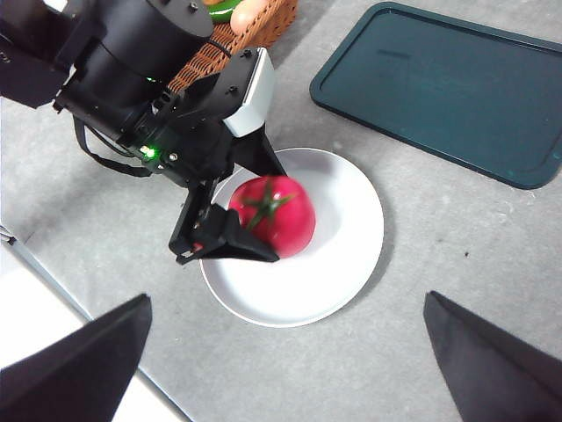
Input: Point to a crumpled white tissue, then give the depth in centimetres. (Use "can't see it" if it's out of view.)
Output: can't see it
Input: Where in the image can you see a tomato? (Use "can't see it" if it's out of view.)
Output: (277, 215)
